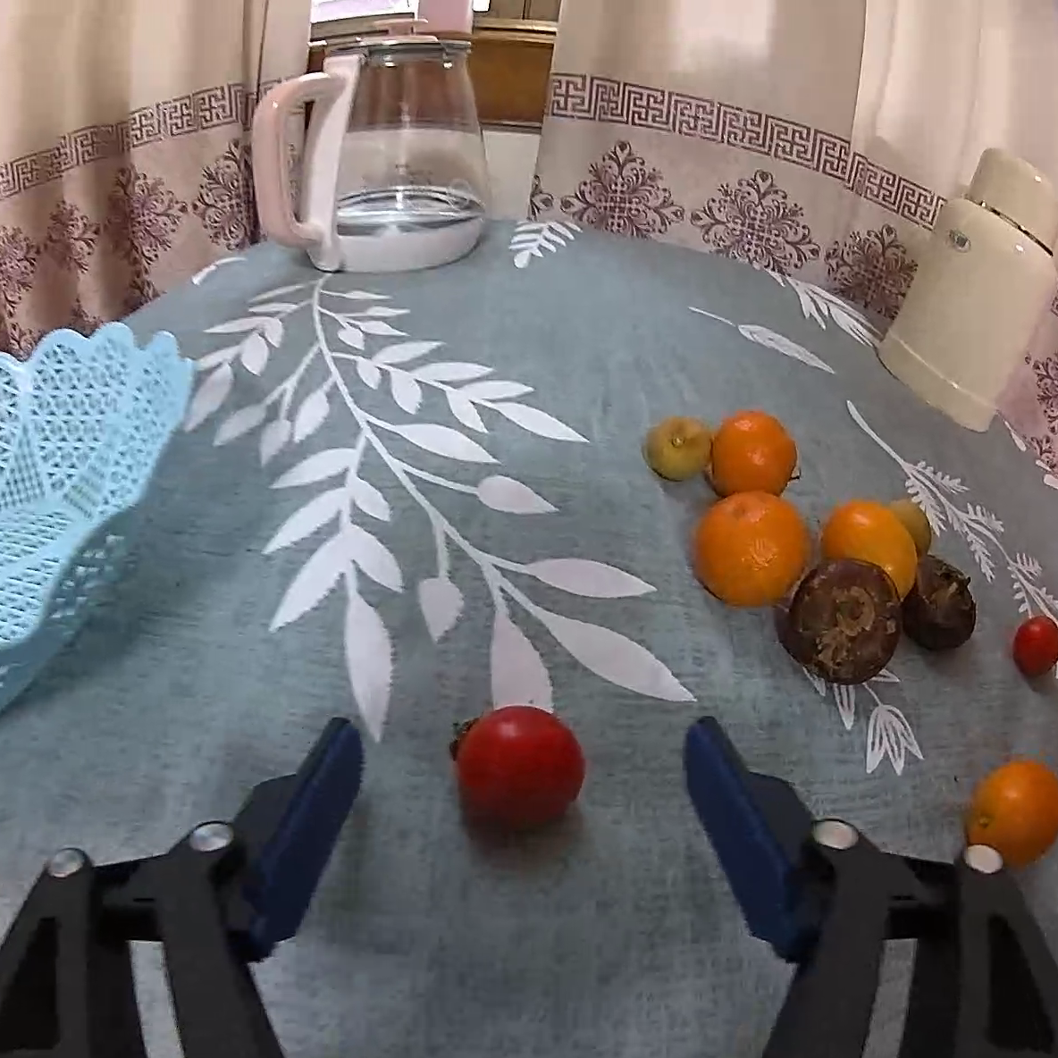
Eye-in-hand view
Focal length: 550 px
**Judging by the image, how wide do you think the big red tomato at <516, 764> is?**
Approx. 2.8 cm

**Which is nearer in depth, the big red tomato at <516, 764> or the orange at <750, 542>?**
The big red tomato

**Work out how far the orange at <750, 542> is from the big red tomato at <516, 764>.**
Approx. 10.0 cm

